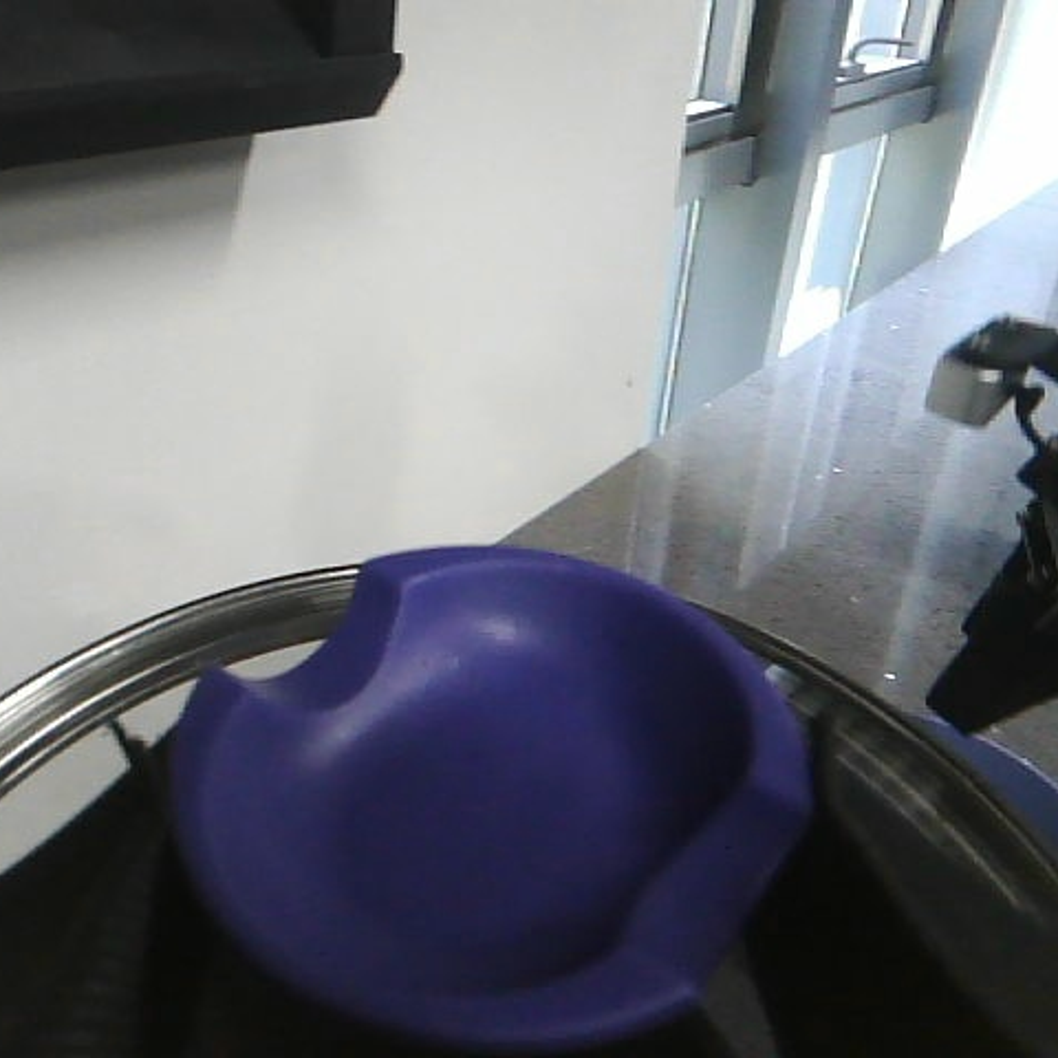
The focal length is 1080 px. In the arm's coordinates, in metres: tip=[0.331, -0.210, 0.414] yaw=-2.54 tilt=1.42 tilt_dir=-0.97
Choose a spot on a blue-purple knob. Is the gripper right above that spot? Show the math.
Blue-purple knob: pixel (472, 794)
Going straight down, the gripper lands at: (493, 794)
Offset right in the image ~ -0.002 m
Offset up in the image ~ -0.007 m
Image right, in the arm's axes = (cos(yaw), sin(yaw)) = (cos(-2.54), sin(-2.54)) = (-0.824, -0.566)
Image up, in the arm's axes = (-sin(yaw), cos(yaw)) = (0.566, -0.824)
Move = offset right * image right + offset up * image up = -0.002 * (-0.824, -0.566) + (-0.007) * (0.566, -0.824) = (-0.002, 0.007) m
New position = tip + move = (0.331, -0.210) + (-0.002, 0.007) = (0.329, -0.203) m
Length of the move = sqrt((-0.002)**2 + 0.007**2) = 0.007 m
Lined up (within 0.02 m)? 0.007 < 0.02, so yes
